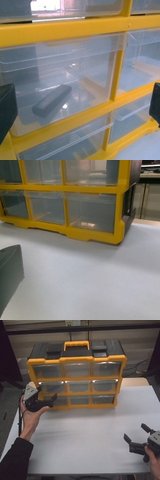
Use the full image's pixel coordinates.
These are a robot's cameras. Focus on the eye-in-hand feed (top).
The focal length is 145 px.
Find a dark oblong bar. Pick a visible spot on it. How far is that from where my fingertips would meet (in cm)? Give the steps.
Where the fingertips would meet: at (81, 89), depth ≈ 11.4 cm
Dark oblong bar: at (52, 100), depth ≈ 13.2 cm
Ahead = object depth - fingertip depth = 13.2 - 11.4 = 1.8 cm
Right of the fingertips ≈ -2.5 cm
Down from the fingertips ≈ 1.1 cm
Distance = √(ahead² + right² + down²) = √(1.8² + (-2.5)² + 1.1²) = 3.3 cm
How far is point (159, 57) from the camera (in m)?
0.197
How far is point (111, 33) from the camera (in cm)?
13.1
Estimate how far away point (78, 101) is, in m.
0.151
